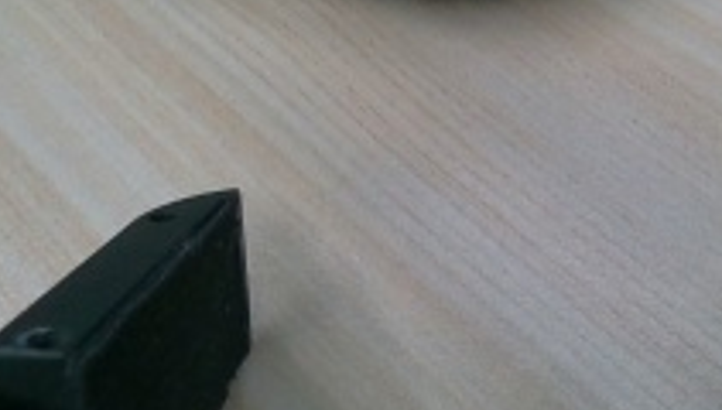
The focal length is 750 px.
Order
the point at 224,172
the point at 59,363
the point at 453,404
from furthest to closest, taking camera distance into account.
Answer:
1. the point at 224,172
2. the point at 453,404
3. the point at 59,363

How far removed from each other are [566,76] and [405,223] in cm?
3.7

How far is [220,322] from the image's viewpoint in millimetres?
83

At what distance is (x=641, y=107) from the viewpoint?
116mm

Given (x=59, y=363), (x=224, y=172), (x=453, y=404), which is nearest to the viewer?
(x=59, y=363)

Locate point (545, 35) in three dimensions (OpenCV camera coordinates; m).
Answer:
(0.032, -0.029, 0.124)

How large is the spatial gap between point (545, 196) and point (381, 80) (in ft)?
0.112

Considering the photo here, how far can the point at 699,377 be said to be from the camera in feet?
0.319

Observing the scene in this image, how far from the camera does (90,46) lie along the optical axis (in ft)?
0.446

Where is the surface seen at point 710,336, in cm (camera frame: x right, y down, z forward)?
(4.9, 1.9, 9.9)

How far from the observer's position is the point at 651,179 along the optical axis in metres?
0.110

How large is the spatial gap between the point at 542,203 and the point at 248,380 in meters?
0.049

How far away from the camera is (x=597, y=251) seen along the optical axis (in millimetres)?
107

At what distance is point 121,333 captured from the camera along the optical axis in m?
0.065

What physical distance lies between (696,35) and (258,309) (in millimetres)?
85

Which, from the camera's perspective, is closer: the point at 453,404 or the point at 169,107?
the point at 453,404

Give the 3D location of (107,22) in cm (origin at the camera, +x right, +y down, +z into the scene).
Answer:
(-4.4, -3.2, 13.8)

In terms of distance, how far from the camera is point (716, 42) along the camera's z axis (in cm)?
11.9

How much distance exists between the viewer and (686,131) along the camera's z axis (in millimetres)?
113

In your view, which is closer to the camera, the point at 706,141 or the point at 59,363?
the point at 59,363

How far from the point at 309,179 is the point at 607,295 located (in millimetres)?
49

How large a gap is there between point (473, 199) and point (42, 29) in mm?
83

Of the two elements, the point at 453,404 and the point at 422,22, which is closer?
the point at 453,404
